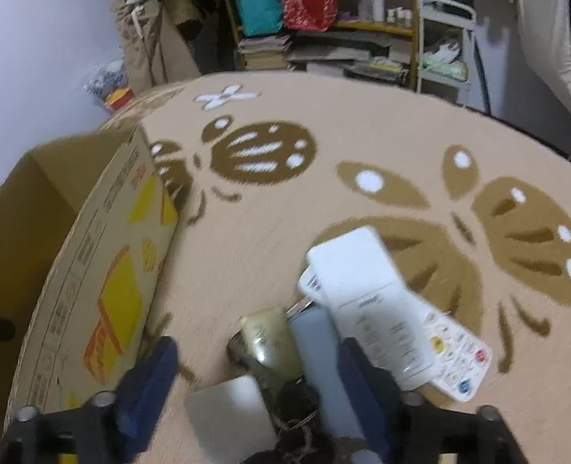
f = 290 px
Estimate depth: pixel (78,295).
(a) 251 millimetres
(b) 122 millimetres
b
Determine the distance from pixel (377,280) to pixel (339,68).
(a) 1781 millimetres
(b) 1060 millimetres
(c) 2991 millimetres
b
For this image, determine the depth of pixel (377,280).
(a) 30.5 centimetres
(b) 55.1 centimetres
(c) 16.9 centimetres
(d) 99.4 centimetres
c
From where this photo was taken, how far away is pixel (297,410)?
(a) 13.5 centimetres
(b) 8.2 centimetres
a
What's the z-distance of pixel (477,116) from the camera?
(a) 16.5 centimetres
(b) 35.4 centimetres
b
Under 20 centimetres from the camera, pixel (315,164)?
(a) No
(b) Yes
a
